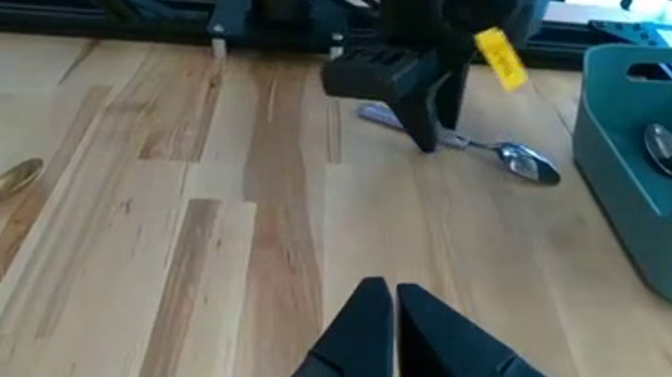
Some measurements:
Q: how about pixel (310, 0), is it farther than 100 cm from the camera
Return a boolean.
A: false
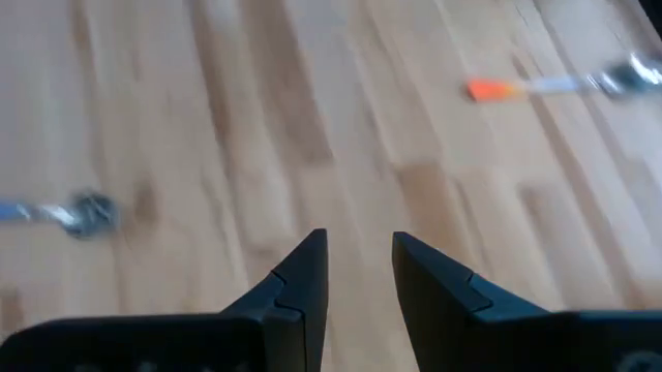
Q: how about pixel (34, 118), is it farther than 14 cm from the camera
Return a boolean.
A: true
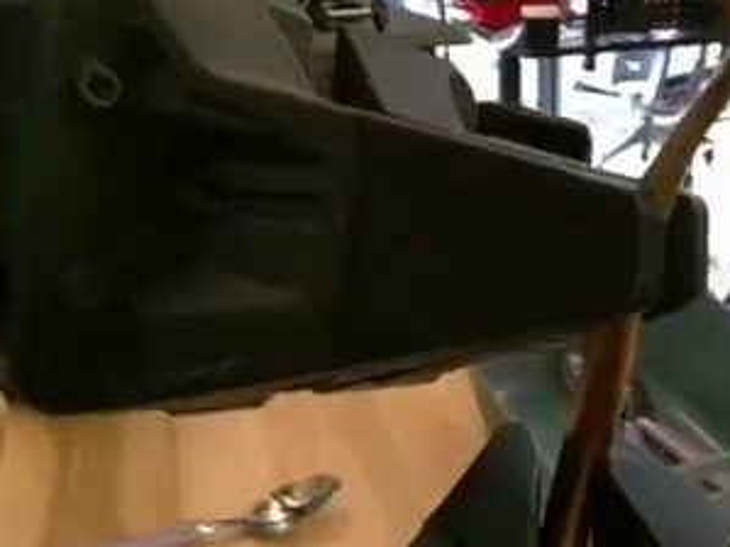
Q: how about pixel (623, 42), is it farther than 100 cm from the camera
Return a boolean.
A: true
